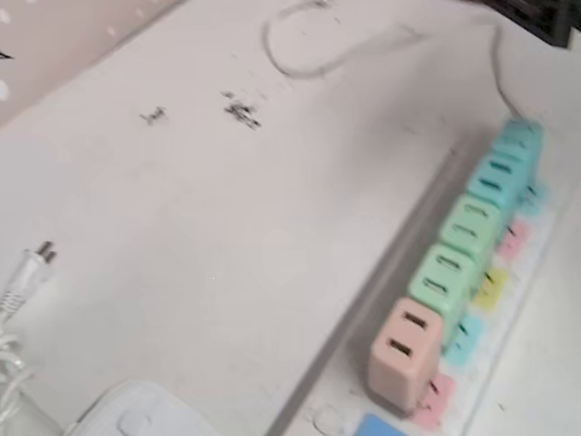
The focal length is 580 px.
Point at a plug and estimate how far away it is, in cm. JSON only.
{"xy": [403, 363], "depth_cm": 29.2}
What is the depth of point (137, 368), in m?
0.399
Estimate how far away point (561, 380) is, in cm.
34.6
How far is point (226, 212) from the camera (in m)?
0.492
